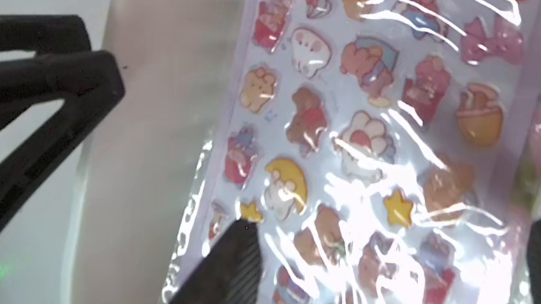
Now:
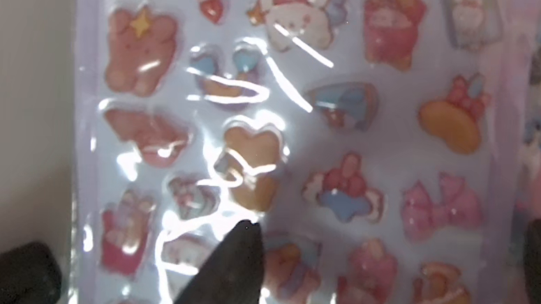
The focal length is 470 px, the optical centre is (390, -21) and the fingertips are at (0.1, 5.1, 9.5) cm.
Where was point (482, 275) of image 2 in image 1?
[515, 101]
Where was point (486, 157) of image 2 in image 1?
[535, 4]
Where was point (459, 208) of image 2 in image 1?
[506, 44]
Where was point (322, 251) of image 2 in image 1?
[399, 57]
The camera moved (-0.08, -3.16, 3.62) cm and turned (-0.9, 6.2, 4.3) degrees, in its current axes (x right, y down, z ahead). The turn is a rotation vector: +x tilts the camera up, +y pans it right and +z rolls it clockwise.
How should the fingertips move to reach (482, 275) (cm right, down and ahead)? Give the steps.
In image 1: (515, 101)
Lens distortion: small
With the camera's turn undone = (515, 101) rotated by (0.9, -6.2, -4.3) degrees = (470, 83)
Shift in y = 83 - 275 = -192 px
Pixels from centre = 83 - (-21) = 104 px
Depth = (focal length × move down - pixels from centre × move ahead) / shift = (470 × (-3.16) - 104 × 3.62) / (-192) = (-1485.2 - 376.48) / (-192) = -1861.68 / (-192) = 9.7 cm
Right of the camera ≈ 1.9 cm
Down from the camera ≈ 5.7 cm
Offset = (right, down, depth) - fingertips = (1.9, 5.7, 9.7) - (0.1, 5.1, 9.5) = (1.8, 0.6, 0.2) cm
Would closing now pinch that exact spot? yes
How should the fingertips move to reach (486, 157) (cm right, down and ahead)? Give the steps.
In image 1: (535, 4)
Lens distortion: small
With the camera's turn undone = (535, 4) rotated by (0.9, -6.2, -4.3) degrees = (482, -13)
Shift in y = -13 - 157 = -170 px
Pixels from centre = -13 - (-21) = 8 px
Depth = (focal length × move down - pixels from centre × move ahead) / shift = (470 × (-3.16) - 8 × 3.62) / (-170) = (-1485.2 - 28.96) / (-170) = -1514.16 / (-170) = 8.9 cm
Right of the camera ≈ 1.8 cm
Down from the camera ≈ 3.2 cm
Offset = (right, down, depth) - fingertips = (1.8, 3.2, 8.9) - (0.1, 5.1, 9.5) = (1.7, -1.9, -0.6) cm
Would closing now pinch that exact spot? no
